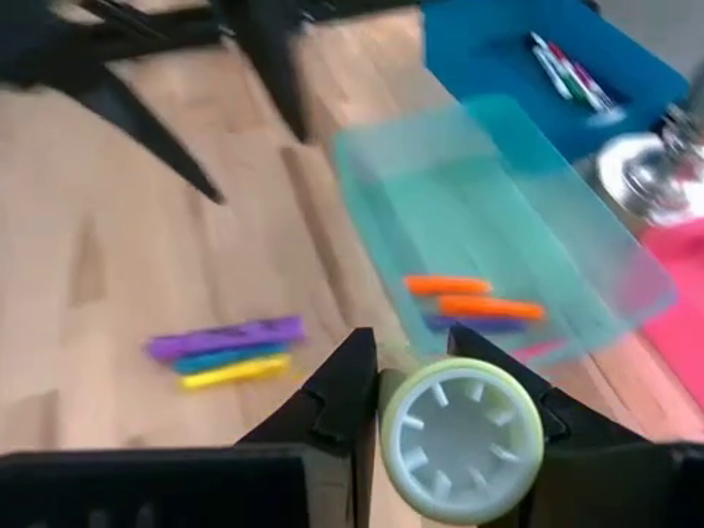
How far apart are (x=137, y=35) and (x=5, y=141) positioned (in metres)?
0.197

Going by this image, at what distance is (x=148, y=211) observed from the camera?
1.523 ft

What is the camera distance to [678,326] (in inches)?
13.54

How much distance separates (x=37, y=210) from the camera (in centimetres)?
46.6

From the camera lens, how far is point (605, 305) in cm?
39.5

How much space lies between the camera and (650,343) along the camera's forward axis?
375 mm

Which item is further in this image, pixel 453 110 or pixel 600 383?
pixel 453 110

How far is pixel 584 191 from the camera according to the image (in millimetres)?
392

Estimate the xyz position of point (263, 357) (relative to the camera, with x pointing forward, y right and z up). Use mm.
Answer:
(370, -68, -72)

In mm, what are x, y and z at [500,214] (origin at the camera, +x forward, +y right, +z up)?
(456, 145, 48)

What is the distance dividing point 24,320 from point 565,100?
0.595m

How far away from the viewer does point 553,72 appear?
1.862ft

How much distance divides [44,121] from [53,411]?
349 mm

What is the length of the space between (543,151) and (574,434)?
41.5 cm

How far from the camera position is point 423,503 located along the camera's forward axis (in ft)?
0.196

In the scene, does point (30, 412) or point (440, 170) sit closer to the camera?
point (30, 412)

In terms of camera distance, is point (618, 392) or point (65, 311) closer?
point (618, 392)

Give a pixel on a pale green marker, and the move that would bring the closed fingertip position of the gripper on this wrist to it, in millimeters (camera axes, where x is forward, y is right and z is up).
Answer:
(462, 426), offset (-46, 0, -3)
